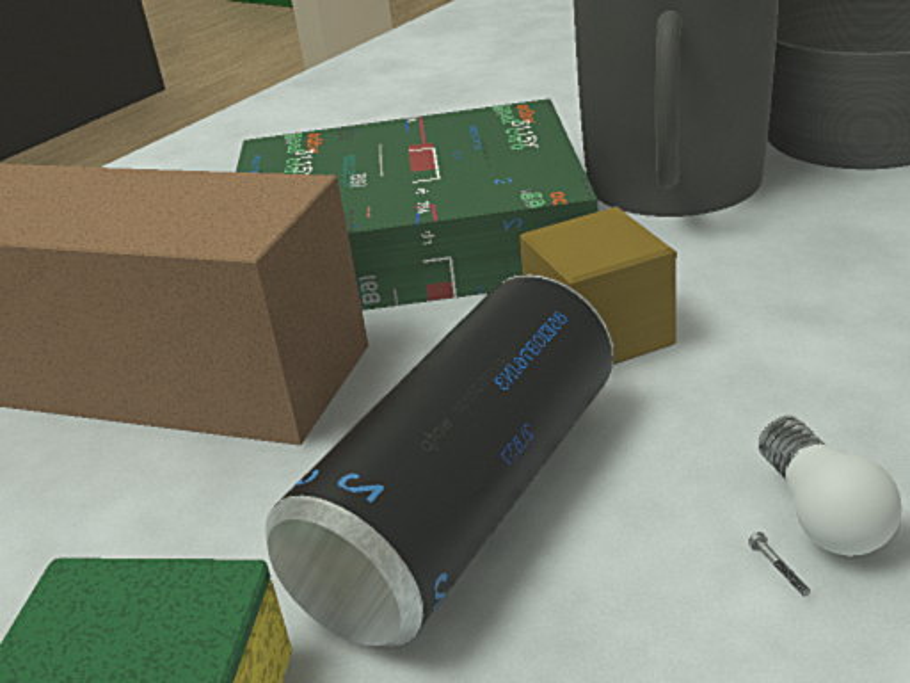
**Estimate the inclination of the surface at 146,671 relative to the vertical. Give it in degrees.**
90°

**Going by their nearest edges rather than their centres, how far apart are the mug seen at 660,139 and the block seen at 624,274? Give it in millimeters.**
46 millimeters

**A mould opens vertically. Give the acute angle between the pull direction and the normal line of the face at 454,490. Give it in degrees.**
55°

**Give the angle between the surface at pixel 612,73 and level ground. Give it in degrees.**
89°

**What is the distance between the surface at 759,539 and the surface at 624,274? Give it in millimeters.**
113 millimeters

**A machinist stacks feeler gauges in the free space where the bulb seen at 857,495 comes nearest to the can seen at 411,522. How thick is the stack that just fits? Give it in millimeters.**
56 millimeters

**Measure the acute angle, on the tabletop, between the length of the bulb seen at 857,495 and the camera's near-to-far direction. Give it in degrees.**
14°

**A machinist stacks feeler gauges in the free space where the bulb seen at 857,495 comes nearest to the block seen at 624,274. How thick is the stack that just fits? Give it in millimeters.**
78 millimeters

